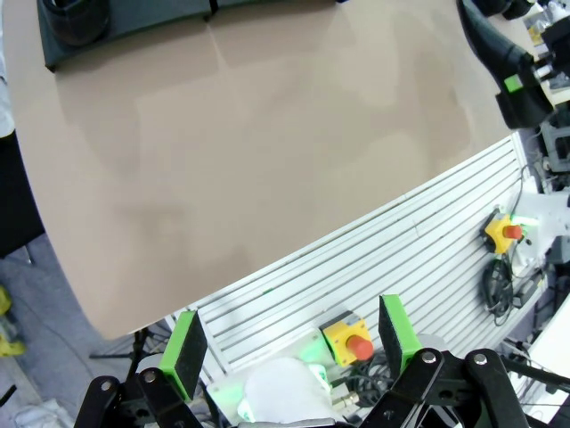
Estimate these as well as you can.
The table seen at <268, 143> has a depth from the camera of 42.0 centimetres.
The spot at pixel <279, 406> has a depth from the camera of 44.6 centimetres.
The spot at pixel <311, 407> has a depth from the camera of 41.9 centimetres.
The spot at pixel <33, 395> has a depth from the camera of 100.6 centimetres.
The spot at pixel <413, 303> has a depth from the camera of 67.4 centimetres.
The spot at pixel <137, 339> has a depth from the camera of 86.2 centimetres.
